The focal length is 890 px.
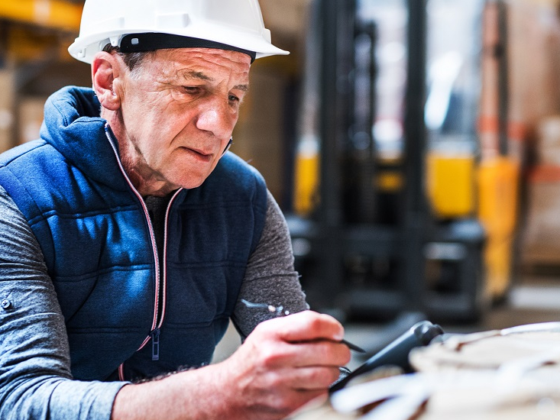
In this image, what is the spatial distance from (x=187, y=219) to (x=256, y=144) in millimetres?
8219

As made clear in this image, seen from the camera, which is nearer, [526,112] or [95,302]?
[95,302]

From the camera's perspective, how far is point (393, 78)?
6.57 metres

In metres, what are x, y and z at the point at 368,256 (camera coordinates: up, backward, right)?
(-0.34, -6.45, 0.63)

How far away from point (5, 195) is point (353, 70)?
5049 millimetres

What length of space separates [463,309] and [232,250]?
15.3 ft

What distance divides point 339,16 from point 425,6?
602 mm

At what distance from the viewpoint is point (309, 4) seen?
6.97 meters

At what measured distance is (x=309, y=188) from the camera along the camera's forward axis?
6712 mm

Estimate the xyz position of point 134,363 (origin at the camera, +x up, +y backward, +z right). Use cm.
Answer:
(-30, -175, -29)

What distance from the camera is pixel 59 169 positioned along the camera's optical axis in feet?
5.38

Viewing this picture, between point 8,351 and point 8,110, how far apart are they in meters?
5.94

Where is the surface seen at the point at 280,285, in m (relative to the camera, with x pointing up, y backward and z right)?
(-0.16, -1.89, 0.00)

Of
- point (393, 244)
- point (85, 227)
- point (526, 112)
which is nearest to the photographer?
point (85, 227)

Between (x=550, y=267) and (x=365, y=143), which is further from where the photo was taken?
(x=550, y=267)

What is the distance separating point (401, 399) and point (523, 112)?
849 cm

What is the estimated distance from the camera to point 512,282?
810cm

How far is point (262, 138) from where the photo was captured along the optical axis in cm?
1015

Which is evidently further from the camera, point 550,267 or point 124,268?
point 550,267

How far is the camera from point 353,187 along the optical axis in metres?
6.54

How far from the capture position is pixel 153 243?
65.9 inches

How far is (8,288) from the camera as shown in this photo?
1.45m

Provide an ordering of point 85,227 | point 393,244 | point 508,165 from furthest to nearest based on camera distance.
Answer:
1. point 508,165
2. point 393,244
3. point 85,227
